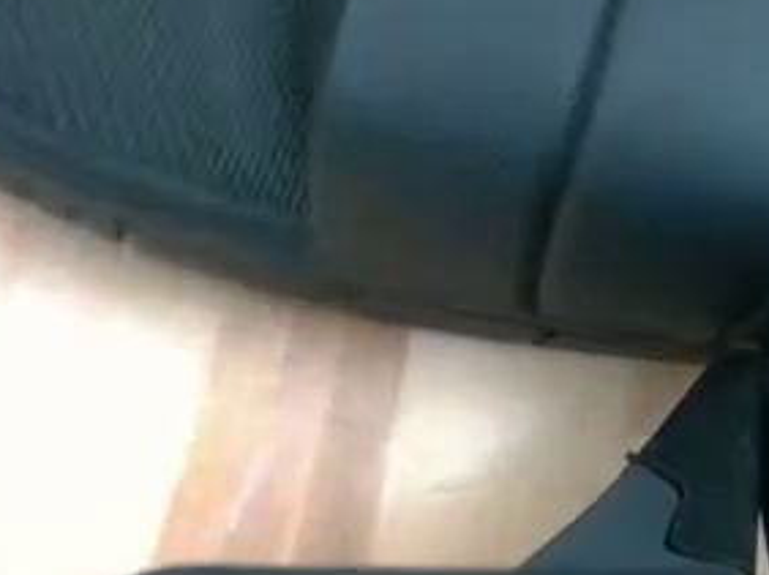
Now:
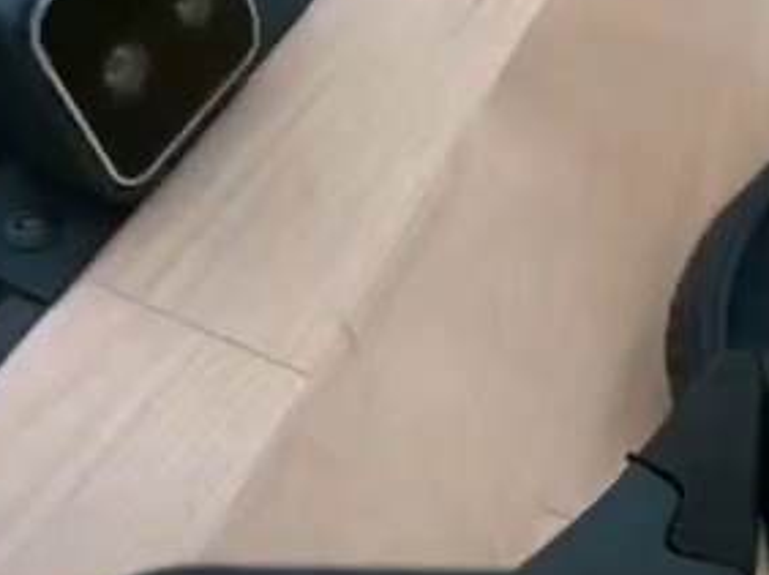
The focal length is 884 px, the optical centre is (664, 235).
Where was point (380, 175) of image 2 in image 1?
out of view
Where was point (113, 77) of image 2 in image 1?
out of view
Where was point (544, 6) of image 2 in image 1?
out of view
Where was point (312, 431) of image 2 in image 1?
out of view
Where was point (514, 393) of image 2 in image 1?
out of view
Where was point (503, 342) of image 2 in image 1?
out of view
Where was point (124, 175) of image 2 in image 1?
out of view
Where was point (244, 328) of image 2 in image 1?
out of view
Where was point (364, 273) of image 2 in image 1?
out of view
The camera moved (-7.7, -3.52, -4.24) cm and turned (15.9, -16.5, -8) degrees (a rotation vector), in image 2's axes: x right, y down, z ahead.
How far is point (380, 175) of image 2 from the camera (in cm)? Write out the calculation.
Same point in image 1: out of view, so can't triangulate
Depth ≈ 17.7 cm
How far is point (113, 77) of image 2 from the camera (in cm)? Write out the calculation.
Same point in image 1: out of view, so can't triangulate
Depth ≈ 14.0 cm
